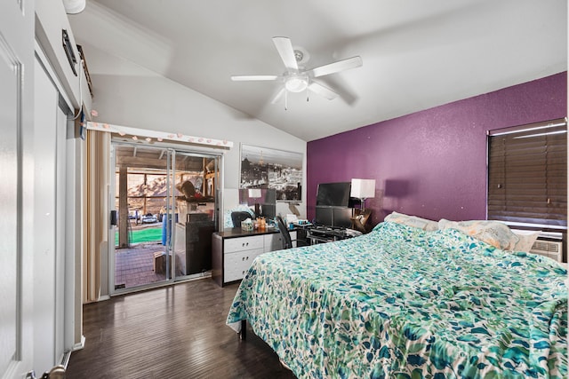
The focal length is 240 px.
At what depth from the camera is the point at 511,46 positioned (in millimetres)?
1993

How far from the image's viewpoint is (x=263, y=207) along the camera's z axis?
4.25 metres

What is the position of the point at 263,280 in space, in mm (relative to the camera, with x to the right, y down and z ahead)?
(-173, 760, 2000)

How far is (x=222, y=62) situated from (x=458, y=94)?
2763mm

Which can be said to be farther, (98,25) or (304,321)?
(98,25)

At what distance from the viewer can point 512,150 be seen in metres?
2.46

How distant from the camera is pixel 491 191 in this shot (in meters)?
2.59

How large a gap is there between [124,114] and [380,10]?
3227 millimetres

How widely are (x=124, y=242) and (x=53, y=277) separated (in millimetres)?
1812

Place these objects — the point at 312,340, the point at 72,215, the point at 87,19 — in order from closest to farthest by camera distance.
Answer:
the point at 312,340 < the point at 72,215 < the point at 87,19

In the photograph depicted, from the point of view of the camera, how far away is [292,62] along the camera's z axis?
2.10 meters

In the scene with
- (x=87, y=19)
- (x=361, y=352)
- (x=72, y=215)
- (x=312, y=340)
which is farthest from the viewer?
(x=87, y=19)

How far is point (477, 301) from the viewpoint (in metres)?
1.31

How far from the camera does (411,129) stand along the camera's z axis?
3.27 metres

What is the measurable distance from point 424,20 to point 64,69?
253cm

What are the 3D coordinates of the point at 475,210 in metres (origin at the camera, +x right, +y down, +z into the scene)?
(2.13, 0.24, 2.69)

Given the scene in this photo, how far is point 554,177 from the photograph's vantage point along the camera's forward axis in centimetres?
219

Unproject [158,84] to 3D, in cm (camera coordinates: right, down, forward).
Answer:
(-184, -153, 352)

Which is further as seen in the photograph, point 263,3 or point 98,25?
point 98,25

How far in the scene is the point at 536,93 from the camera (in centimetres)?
229

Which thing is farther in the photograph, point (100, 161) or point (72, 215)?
point (100, 161)

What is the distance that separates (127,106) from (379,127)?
359 centimetres

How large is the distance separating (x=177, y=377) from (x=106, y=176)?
2381 millimetres
